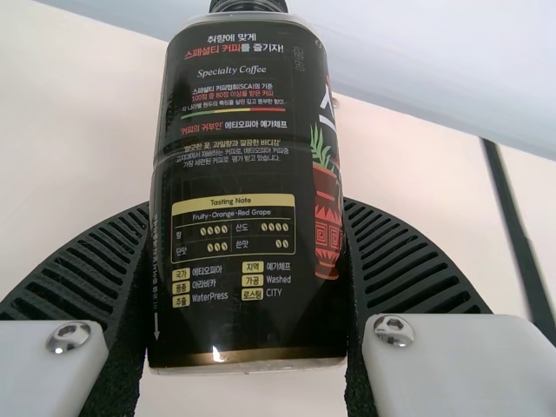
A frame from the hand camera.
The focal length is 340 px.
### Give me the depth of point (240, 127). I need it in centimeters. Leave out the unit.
9.2

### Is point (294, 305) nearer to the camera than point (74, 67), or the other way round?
point (294, 305)

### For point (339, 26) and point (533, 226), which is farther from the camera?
point (339, 26)

